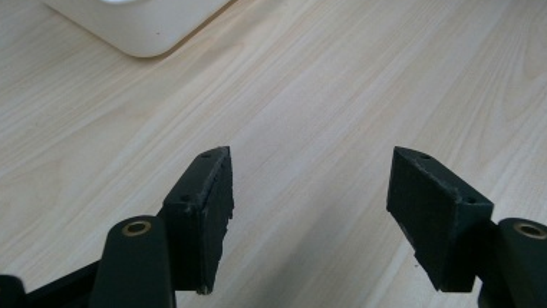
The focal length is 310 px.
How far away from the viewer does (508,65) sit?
0.668 feet

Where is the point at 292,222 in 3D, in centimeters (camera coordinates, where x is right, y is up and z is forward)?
(0.9, -3.4, 15.6)

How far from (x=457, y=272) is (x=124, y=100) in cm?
19.4

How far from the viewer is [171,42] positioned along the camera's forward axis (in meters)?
0.20

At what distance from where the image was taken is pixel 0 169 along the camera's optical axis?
0.17 metres

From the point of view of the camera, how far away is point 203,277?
74mm

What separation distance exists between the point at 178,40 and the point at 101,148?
0.09 metres

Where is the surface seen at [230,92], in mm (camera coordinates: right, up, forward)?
(-27, 39, 197)

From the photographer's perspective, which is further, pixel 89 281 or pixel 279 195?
pixel 279 195

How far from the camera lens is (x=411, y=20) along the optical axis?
0.23 metres

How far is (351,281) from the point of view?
5.57 inches

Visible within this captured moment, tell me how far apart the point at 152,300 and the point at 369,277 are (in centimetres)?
11.6

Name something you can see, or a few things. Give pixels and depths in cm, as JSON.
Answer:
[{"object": "tray", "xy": [141, 17], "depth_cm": 17.5}]

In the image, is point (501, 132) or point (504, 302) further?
point (501, 132)

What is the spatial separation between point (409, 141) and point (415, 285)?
3.08 inches

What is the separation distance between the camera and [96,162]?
175 mm

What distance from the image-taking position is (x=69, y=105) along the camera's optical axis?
0.640 feet

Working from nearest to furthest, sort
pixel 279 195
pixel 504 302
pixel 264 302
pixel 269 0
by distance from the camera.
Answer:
pixel 504 302, pixel 264 302, pixel 279 195, pixel 269 0
